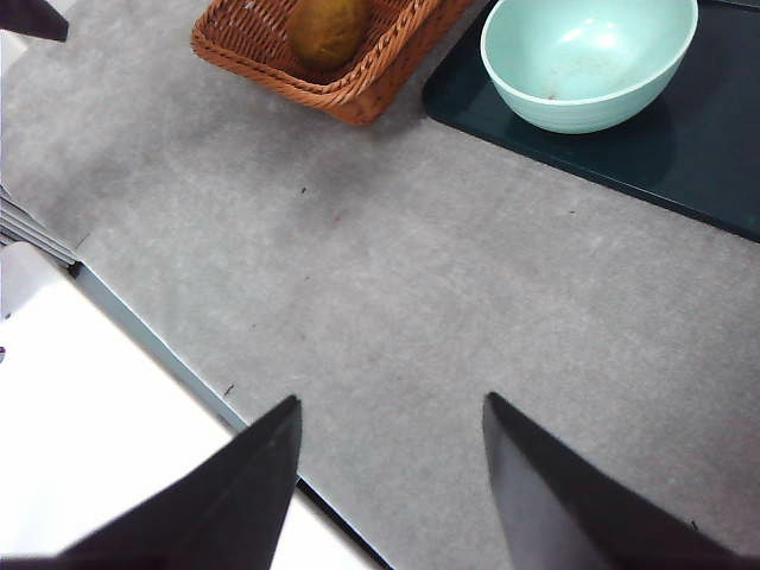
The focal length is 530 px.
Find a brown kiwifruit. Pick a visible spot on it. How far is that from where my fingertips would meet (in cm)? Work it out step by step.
Where the fingertips would meet: at (393, 411), depth ≈ 12.3 cm
Brown kiwifruit: at (327, 29), depth ≈ 41.4 cm
Forward = object depth - fingertip depth = 41.4 - 12.3 = 29.1 cm
Right of the fingertips ≈ -4.9 cm
Down from the fingertips ≈ -22.6 cm
Straight-line distance = sqrt(forward^2 + right^2 + down^2) = sqrt(29.1^2 + (-4.9)^2 + (-22.6)^2) = 37.2 cm
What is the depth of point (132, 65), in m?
0.56
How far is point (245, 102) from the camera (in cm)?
48.1
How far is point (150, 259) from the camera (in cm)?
43.4
